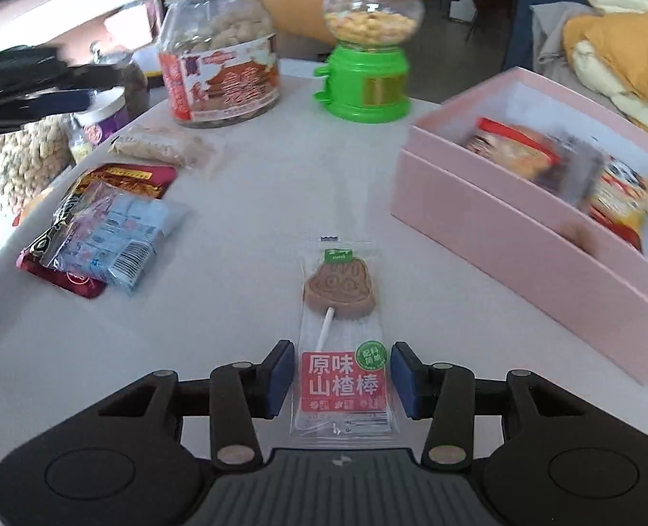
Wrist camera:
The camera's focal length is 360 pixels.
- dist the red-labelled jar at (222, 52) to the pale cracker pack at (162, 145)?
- 3.7 in
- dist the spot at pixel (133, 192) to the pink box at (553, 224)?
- 11.0 in
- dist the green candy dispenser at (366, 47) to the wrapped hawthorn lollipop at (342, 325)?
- 9.5 in
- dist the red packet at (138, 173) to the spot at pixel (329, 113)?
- 7.2 in
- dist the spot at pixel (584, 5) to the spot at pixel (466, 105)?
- 47.3 in
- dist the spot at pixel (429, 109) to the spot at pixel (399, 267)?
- 8.3 in
